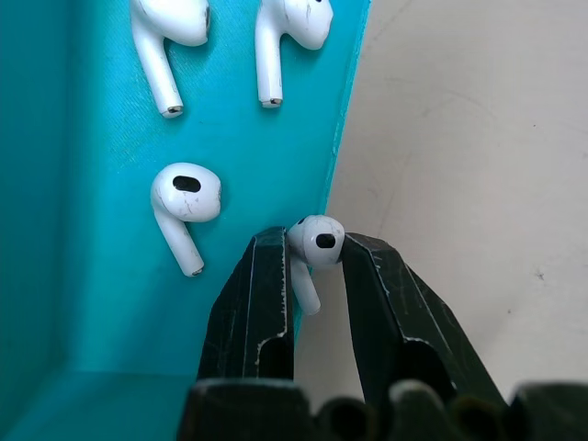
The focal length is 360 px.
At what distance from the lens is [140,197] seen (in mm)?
105

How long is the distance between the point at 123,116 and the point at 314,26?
0.057 meters

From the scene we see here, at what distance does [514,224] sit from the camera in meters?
0.131

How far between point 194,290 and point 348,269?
0.051 metres

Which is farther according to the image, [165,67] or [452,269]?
[452,269]

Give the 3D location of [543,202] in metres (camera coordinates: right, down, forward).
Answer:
(0.093, -0.006, 0.131)

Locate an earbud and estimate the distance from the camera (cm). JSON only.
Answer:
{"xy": [315, 242], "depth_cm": 9.4}

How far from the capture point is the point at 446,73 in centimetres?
11.4

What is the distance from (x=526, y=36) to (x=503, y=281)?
3.37 inches

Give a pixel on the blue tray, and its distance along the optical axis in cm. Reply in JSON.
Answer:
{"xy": [82, 230], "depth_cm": 10.5}

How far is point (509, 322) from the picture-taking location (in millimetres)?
139

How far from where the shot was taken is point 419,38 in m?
0.109

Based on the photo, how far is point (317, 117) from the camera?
0.352ft

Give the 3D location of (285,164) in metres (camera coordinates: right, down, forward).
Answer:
(-0.001, -0.016, 0.109)

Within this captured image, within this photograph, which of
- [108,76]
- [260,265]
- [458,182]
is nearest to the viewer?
[260,265]

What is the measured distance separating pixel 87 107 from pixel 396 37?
9.1 centimetres

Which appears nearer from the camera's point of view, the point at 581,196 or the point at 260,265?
the point at 260,265

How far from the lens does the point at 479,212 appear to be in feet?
0.418

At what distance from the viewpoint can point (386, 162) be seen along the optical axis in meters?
0.116
